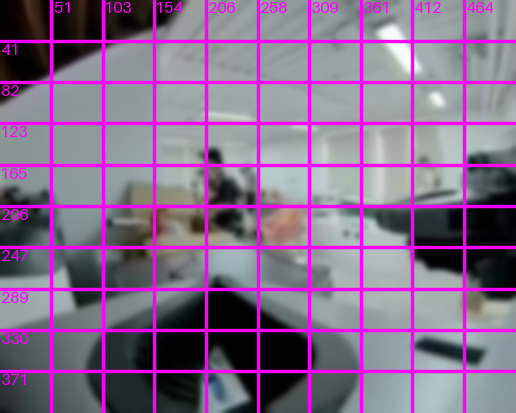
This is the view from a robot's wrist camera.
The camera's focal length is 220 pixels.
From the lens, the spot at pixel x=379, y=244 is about 3.2 m away.
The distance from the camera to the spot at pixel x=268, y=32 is 1.9 m.
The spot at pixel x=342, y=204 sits 6.2 m from the camera.
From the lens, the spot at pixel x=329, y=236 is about 3.8 m away.
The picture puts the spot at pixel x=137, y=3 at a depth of 1.0 m.
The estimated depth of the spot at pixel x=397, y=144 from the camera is 5.5 m.
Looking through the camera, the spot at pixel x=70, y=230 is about 1.3 m away.
